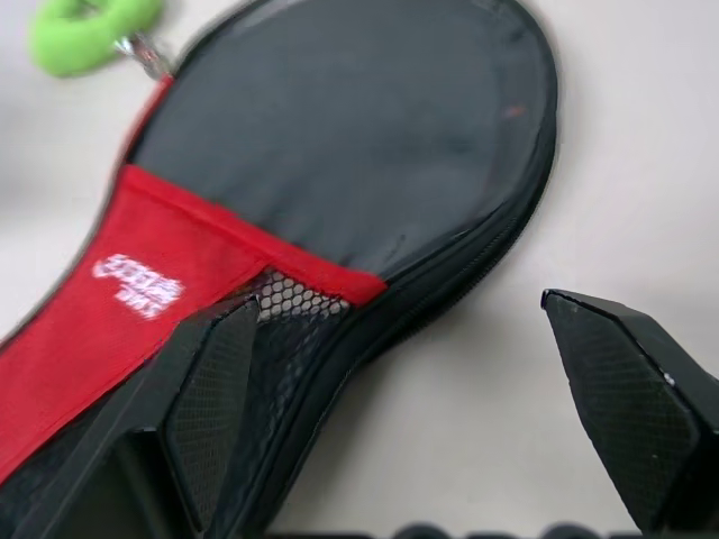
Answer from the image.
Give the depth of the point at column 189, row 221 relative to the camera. 18.3 centimeters
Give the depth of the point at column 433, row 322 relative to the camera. 15.7 centimeters
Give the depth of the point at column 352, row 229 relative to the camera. 17.2 centimeters
